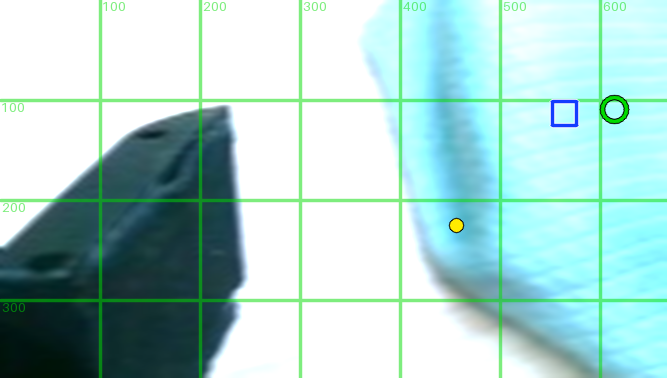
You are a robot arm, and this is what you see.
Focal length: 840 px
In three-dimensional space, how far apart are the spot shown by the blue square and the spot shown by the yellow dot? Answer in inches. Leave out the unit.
0.9
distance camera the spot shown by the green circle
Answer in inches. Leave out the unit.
4.8
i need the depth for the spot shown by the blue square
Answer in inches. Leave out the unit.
4.7
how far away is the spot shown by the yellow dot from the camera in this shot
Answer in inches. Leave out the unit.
4.9
